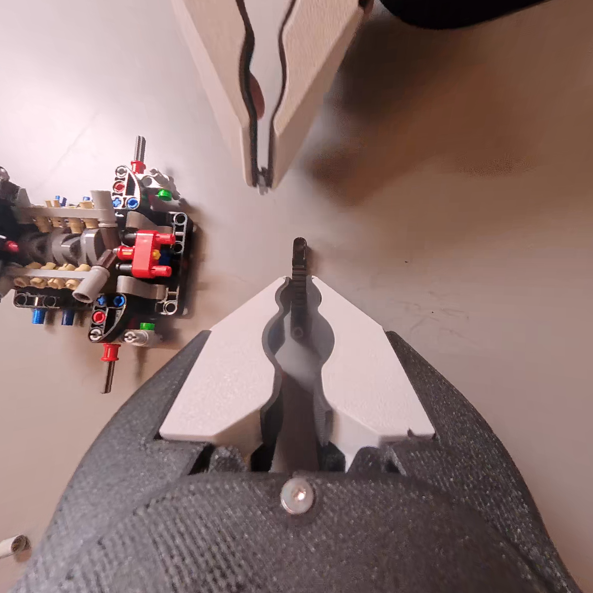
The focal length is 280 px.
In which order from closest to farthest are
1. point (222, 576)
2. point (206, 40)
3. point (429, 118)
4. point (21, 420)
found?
point (222, 576) < point (206, 40) < point (21, 420) < point (429, 118)

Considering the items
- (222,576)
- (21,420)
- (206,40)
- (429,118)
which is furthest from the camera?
(429,118)

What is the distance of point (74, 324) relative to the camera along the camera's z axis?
0.502 ft

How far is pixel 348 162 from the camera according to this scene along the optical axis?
0.552ft

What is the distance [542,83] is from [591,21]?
0.058 meters

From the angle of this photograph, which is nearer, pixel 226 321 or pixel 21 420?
pixel 226 321

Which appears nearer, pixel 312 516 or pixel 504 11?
pixel 312 516

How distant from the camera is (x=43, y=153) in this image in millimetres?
171

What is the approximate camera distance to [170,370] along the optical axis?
0.080 metres

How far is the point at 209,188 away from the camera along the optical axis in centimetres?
16.7

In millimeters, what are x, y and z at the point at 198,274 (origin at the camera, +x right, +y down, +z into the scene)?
(-55, -12, 157)

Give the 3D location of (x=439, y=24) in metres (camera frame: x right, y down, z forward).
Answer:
(0.091, -0.171, 0.181)

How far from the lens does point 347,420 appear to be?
66 millimetres

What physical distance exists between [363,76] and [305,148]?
6.1 cm

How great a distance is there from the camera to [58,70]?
0.181 metres

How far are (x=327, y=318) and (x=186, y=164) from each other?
0.134 m

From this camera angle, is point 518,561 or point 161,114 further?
point 161,114

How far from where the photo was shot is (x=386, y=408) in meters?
0.069

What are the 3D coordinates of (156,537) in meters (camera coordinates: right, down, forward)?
(-0.023, 0.039, 0.044)

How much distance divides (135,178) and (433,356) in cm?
17.7

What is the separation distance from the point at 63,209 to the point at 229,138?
3.23 inches

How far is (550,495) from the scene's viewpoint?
0.442ft

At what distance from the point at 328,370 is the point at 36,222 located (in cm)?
15.1
